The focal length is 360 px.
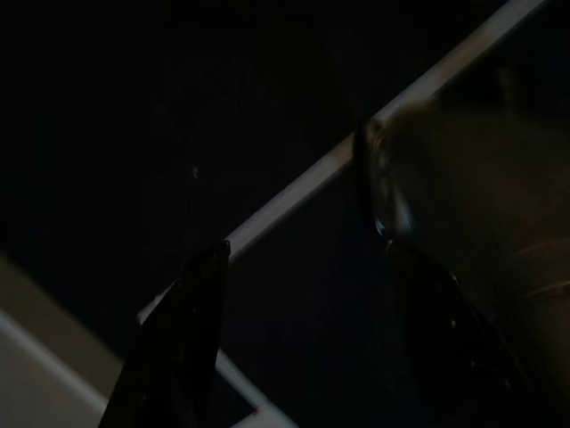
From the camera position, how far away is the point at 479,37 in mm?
525

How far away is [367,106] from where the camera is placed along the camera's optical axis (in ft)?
1.800

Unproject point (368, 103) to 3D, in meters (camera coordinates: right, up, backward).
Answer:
(0.121, 0.165, -0.548)

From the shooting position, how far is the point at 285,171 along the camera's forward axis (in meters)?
0.576

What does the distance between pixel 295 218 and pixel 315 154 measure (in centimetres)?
10.9

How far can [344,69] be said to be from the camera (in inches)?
21.23

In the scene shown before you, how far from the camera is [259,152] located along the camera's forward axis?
56.9 cm

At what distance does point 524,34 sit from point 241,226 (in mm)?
513

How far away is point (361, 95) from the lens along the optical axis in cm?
54.6

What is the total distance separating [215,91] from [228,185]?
145mm

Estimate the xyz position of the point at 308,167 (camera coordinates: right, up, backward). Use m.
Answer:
(0.032, 0.072, -0.575)

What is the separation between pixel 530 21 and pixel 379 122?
0.835ft

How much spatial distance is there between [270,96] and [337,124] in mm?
111

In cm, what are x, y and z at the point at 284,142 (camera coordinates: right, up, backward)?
(-0.6, 11.0, -56.5)

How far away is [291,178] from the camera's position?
1.900ft

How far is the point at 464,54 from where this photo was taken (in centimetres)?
53.0

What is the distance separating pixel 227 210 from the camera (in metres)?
0.597

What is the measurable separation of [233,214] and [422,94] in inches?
13.69
